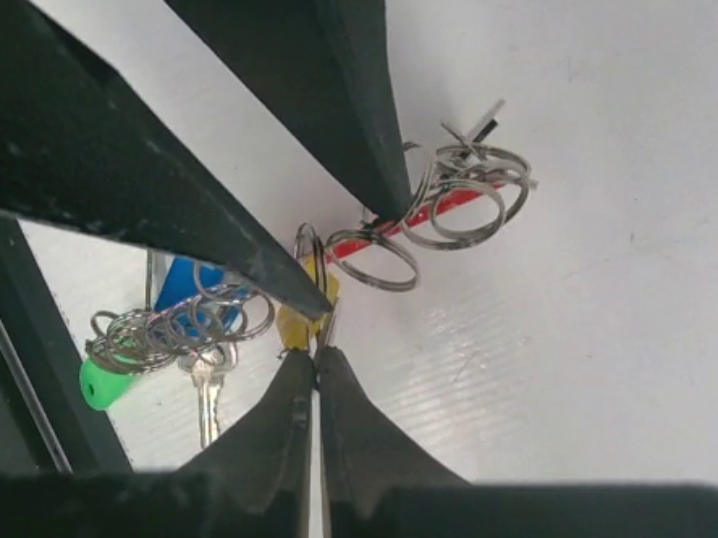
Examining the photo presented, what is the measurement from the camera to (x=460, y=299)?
0.251 metres

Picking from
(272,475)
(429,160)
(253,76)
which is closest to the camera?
(272,475)

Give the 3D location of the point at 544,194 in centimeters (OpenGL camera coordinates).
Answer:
(7.1, 2.8, -24.8)

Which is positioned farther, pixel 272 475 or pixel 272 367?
pixel 272 367

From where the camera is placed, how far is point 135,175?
7.1 cm

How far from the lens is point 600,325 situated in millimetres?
250

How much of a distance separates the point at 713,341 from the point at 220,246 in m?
0.226

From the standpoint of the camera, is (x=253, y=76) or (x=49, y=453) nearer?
(x=253, y=76)

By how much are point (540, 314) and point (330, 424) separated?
0.557 ft

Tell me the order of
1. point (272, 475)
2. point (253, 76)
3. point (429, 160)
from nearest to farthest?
point (272, 475) → point (253, 76) → point (429, 160)

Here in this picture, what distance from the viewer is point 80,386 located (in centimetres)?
26.0

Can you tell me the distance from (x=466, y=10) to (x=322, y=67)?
0.171 metres

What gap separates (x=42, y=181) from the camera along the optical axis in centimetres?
6.0

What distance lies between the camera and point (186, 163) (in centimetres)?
7.8

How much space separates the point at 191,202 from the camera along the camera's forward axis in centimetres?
8.1

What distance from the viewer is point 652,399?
0.252m

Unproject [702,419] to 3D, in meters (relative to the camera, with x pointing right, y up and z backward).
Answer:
(0.135, -0.059, -0.252)

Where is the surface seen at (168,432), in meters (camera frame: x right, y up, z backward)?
(-0.080, -0.069, -0.258)

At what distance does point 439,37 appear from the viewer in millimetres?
245

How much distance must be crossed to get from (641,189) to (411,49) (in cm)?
10.3

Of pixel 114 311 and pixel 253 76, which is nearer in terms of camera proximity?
pixel 253 76

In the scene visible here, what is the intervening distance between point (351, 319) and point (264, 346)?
3.7 centimetres

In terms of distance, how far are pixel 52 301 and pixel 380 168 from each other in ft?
0.648
